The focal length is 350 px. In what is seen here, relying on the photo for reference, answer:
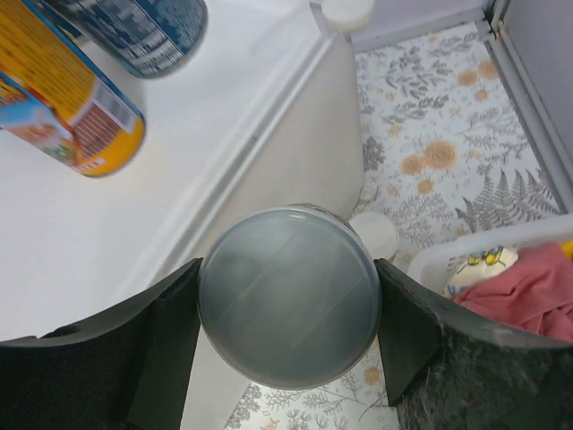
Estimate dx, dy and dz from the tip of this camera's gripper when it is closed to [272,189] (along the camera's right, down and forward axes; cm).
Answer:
(-1.2, -4.1, 11.1)

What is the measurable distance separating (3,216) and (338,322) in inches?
10.72

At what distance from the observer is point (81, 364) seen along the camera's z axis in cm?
5.8

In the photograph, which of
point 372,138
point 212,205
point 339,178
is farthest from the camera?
point 372,138

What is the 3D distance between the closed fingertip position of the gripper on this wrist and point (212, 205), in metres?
0.086

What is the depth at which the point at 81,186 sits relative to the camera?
9.98 inches

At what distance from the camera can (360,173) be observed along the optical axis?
446 mm

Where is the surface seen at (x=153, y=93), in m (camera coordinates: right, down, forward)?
(-0.105, -0.097, 0.269)

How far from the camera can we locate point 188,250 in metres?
0.211

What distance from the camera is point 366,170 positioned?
53.0cm

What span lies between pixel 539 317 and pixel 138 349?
35.3 centimetres

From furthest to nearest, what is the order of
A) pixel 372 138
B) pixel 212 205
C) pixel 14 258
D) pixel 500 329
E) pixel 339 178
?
1. pixel 372 138
2. pixel 339 178
3. pixel 14 258
4. pixel 212 205
5. pixel 500 329

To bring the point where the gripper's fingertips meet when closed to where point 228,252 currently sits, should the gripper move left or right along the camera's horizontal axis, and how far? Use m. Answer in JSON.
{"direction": "left", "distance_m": 0.021}

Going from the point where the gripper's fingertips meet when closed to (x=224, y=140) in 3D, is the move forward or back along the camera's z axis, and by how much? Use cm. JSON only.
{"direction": "forward", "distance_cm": 7.7}

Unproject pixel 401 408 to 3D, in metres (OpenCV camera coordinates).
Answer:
(0.032, 0.054, 0.100)

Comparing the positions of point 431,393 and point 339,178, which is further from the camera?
point 339,178

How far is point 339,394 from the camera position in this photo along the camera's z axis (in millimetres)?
438

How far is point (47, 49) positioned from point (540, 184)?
0.548 metres

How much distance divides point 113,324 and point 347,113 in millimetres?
279

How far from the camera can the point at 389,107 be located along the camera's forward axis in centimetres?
55.8

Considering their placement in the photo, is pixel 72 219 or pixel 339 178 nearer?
pixel 72 219

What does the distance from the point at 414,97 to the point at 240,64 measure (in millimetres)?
395

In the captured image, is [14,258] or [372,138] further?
[372,138]

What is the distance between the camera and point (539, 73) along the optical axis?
0.517 m

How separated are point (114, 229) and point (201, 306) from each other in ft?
0.432

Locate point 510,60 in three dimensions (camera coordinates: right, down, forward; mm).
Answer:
(348, -250, 545)

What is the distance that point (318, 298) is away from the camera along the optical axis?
0.122 meters
